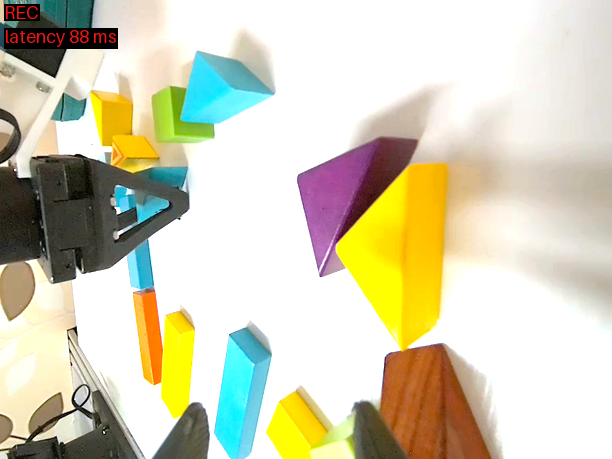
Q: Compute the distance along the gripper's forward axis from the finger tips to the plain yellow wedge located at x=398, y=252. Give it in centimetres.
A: ~3.5 centimeters
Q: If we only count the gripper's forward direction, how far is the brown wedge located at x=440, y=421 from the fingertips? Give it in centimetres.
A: ~1.6 centimeters
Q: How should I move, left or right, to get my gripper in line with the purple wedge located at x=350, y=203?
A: right
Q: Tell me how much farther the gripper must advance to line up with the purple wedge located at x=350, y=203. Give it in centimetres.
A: ~5.1 centimeters
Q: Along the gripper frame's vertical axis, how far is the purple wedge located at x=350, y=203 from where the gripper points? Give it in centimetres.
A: up by 4.1 centimeters
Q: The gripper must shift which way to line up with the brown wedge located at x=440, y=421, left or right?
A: right
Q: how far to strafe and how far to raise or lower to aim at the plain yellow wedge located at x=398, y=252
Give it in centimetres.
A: right by 4.0 centimeters; up by 3.1 centimeters
